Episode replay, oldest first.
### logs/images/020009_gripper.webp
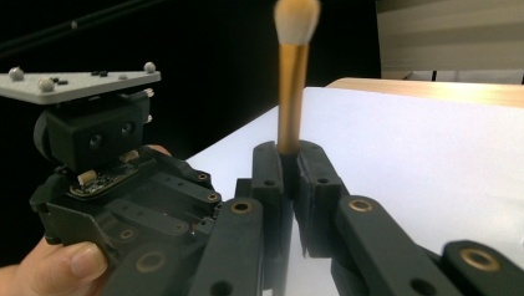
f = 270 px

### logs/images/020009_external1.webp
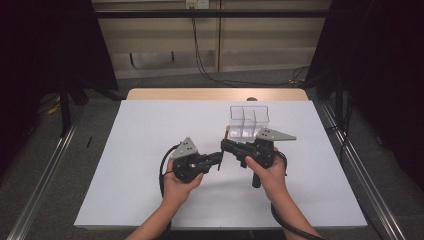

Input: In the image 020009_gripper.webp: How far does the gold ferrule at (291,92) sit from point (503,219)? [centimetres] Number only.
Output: 22
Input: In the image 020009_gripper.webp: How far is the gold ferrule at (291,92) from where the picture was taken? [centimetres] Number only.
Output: 9
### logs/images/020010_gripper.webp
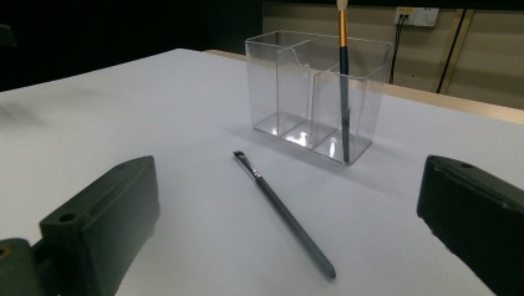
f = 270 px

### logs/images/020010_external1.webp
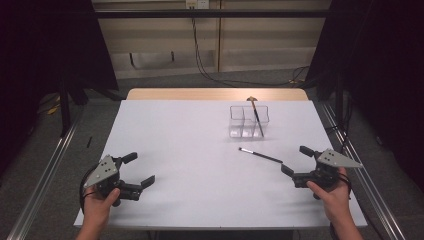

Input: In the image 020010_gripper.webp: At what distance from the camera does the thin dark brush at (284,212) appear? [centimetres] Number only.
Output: 20
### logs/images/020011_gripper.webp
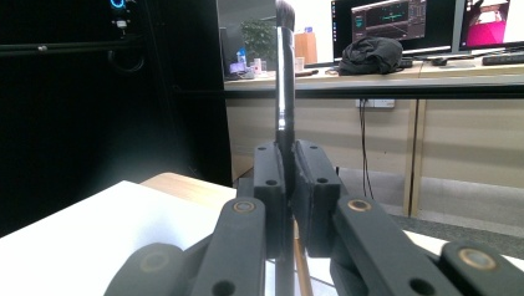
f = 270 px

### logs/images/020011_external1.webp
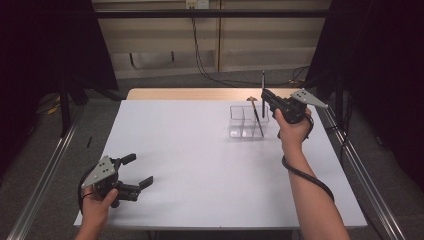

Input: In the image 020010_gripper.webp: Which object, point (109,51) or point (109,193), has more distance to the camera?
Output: point (109,51)
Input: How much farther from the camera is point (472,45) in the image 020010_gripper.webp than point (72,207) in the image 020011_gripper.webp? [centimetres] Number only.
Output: 66
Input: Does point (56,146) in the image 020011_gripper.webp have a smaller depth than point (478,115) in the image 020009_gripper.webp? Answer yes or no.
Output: No.
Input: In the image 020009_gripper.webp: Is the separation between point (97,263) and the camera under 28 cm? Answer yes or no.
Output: Yes.
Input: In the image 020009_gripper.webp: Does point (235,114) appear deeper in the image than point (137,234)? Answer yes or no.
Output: Yes.
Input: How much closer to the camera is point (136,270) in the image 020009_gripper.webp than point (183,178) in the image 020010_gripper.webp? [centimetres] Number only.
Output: 20
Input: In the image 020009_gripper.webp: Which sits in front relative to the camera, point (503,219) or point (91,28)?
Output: point (503,219)
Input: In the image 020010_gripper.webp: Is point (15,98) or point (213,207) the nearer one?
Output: point (213,207)
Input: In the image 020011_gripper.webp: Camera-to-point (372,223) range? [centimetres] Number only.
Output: 6
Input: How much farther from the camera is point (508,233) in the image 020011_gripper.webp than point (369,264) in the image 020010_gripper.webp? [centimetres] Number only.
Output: 108
